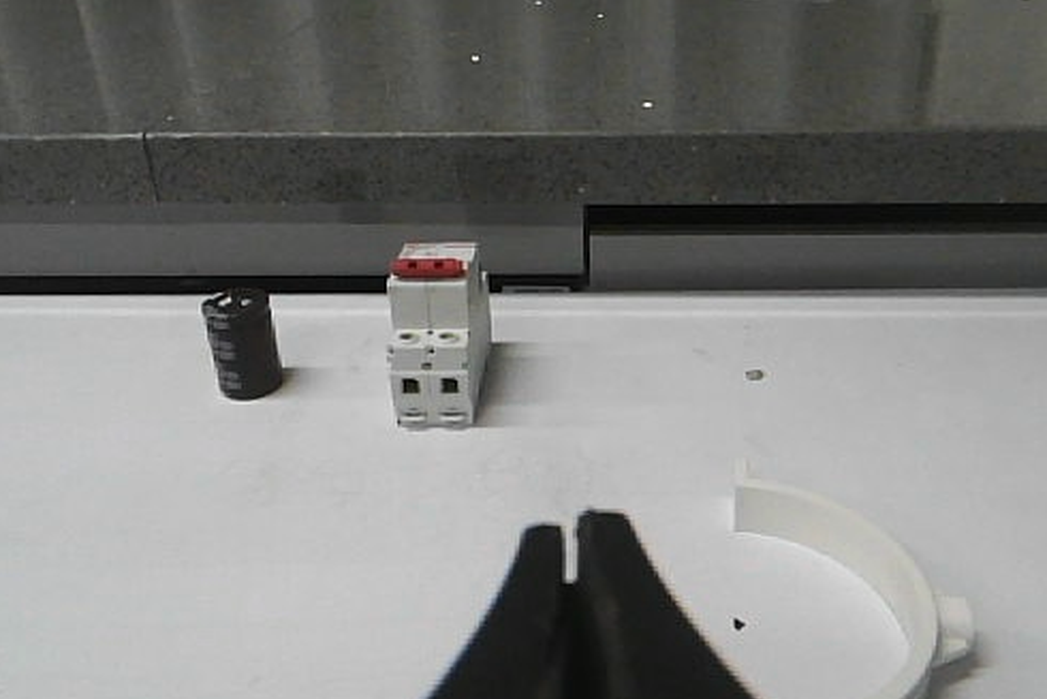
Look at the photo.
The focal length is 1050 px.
Before I pick it up, is the small dark cylinder at <238, 317> wider than 5.5 centimetres?
A. No B. Yes
Answer: A
Depth reading at the small dark cylinder at <238, 317>?
A. 23.4 centimetres B. 11.4 centimetres C. 5.5 centimetres D. 48.3 centimetres
Answer: D
How long is it, the small dark cylinder at <238, 317>?
A. 2.8 centimetres B. 5.2 centimetres
Answer: B
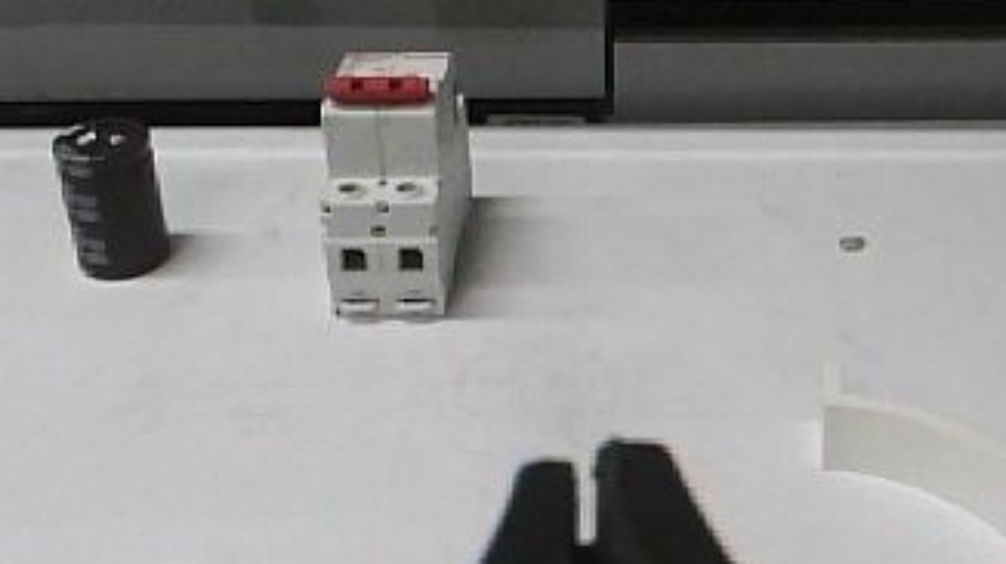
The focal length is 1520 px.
Depth reading at the small dark cylinder at <106, 167>?
A. 158.9 centimetres B. 71.9 centimetres C. 106.9 centimetres D. 48.3 centimetres
Answer: D
